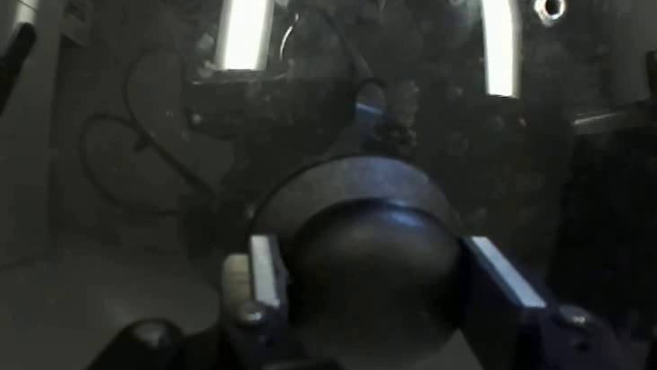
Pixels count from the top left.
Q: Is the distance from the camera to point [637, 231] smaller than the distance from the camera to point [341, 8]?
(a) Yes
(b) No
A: (b)
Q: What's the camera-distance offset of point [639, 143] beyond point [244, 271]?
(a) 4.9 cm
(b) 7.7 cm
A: (a)
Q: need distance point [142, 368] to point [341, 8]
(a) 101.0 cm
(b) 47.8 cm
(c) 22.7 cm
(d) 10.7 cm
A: (d)
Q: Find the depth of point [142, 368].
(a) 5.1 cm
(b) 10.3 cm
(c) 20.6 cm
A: (b)
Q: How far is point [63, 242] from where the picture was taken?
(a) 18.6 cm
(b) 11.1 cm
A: (a)
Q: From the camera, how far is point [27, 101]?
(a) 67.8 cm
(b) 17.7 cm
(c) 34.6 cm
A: (b)
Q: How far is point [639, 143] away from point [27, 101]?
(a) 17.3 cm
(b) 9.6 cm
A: (a)
